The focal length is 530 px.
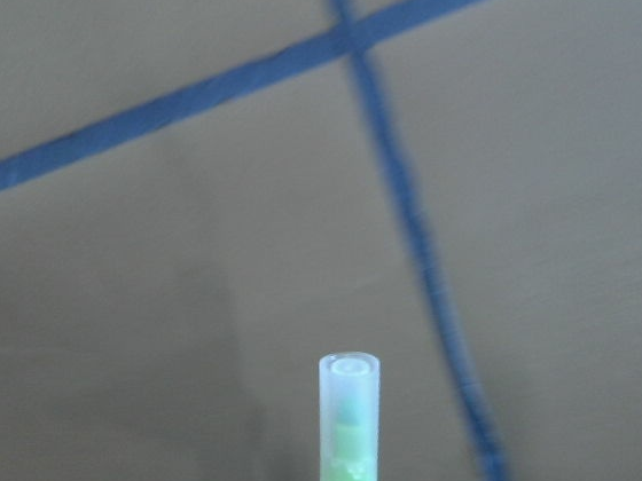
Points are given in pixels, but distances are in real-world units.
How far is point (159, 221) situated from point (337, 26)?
0.292 ft

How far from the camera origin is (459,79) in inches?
7.21

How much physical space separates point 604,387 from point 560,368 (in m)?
0.018

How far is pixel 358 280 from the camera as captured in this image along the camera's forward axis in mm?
185

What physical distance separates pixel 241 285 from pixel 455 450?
0.319 feet

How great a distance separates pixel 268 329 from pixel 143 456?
6.6 cm

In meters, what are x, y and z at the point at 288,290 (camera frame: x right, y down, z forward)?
(-0.011, 0.017, 0.184)

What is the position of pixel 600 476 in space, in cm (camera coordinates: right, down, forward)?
(10.3, 8.7, 19.6)

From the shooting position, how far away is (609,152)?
18.8cm

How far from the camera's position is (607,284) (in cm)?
19.0

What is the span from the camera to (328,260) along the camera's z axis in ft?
0.602

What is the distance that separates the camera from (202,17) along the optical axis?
177mm

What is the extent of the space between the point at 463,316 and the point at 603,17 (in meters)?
0.113

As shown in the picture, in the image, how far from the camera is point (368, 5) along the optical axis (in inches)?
7.05

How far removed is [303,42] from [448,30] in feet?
0.162

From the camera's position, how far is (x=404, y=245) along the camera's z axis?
18.5cm

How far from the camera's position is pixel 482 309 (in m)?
0.188

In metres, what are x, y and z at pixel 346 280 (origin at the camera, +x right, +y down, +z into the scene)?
(0.009, 0.014, 0.184)
